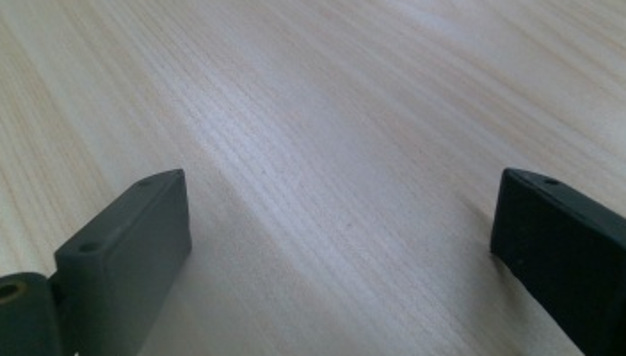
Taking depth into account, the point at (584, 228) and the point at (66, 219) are 12.2 cm apart.
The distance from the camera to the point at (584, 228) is 6.7 cm.
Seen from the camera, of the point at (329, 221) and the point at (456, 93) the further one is the point at (456, 93).
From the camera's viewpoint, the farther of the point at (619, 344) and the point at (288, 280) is the point at (288, 280).
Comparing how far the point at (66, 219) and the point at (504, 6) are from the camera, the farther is the point at (504, 6).
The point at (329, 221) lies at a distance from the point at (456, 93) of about 6.2 cm.
